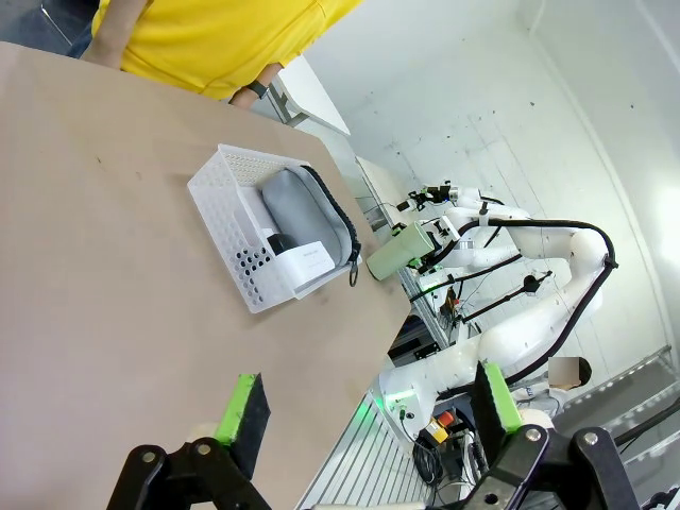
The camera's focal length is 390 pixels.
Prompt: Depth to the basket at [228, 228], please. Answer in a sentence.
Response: Along the camera's viewing axis, the basket at [228, 228] is 45.6 centimeters out.

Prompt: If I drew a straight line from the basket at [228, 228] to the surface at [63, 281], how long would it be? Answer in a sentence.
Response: In the real scene, the basket at [228, 228] and the surface at [63, 281] are separated by 22.3 centimeters, point to point.

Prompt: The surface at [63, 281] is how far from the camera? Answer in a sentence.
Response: The surface at [63, 281] sits 26.2 centimeters from the camera.

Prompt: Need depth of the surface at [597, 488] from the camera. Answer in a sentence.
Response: The surface at [597, 488] is at a depth of 6.4 centimeters.

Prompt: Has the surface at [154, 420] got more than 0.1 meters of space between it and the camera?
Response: Yes

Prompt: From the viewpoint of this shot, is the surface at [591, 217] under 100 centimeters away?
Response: No

